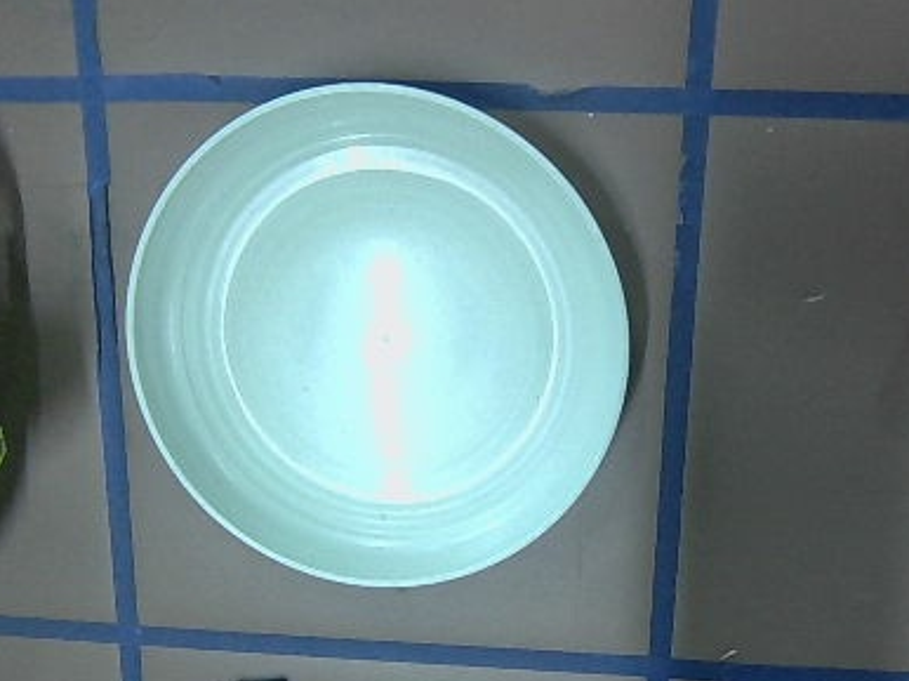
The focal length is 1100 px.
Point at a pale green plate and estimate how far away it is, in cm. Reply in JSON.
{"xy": [380, 338], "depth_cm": 44.4}
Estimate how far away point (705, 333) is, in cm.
44.1
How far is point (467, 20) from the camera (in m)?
0.417
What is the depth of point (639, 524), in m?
0.464
